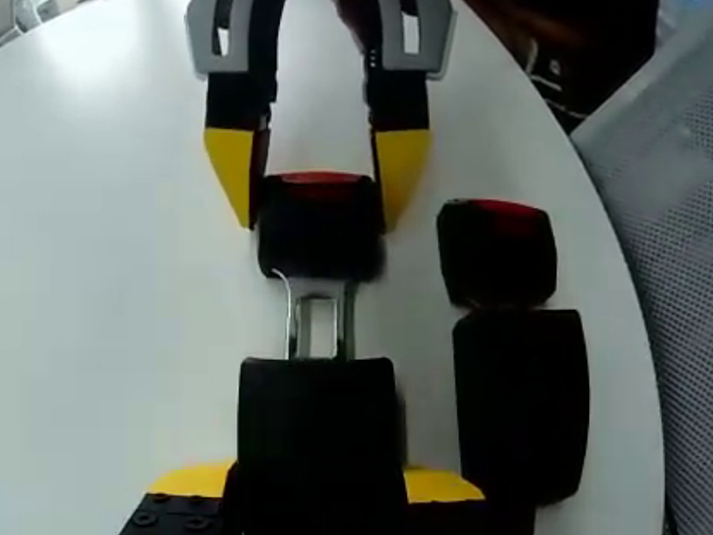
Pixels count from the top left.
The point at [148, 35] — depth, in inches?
10.7 in
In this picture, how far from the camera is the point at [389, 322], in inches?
5.7 in
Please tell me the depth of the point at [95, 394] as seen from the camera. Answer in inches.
4.5 in
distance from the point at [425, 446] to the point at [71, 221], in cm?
20.4 cm
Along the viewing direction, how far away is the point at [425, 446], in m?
0.122 m
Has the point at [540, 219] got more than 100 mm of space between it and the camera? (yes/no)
yes
